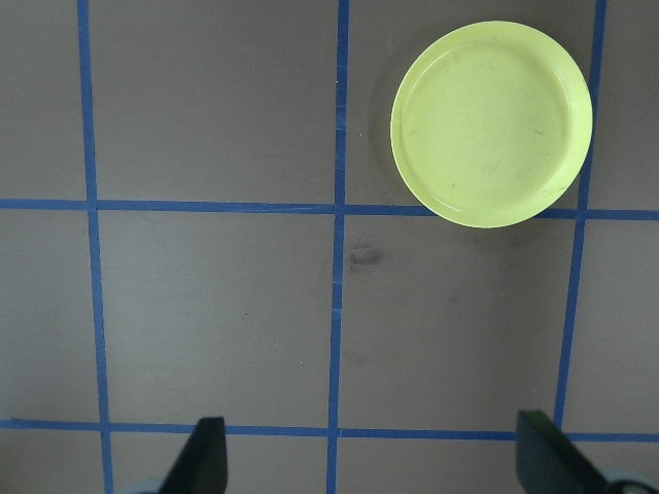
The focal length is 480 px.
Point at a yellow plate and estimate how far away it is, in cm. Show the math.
Position in the image: (492, 112)
Edge pixels: (491, 22), (491, 226)
Size in the image = 226 − 22 = 204 px
Real size ≈ 18.5 cm
Depth = focal length × real size ÷ size in the image = 480 × 18.5 ÷ 204 = 43.5 cm
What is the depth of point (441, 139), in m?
0.454
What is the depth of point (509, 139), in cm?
45.4
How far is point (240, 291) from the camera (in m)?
0.485
